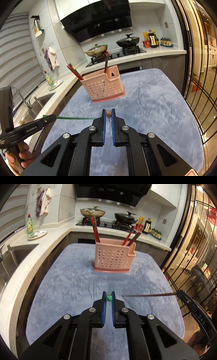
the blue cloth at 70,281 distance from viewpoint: 325 mm
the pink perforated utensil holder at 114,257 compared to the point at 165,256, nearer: the pink perforated utensil holder at 114,257
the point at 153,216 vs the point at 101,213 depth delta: 309 mm
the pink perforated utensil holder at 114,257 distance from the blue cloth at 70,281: 211 mm
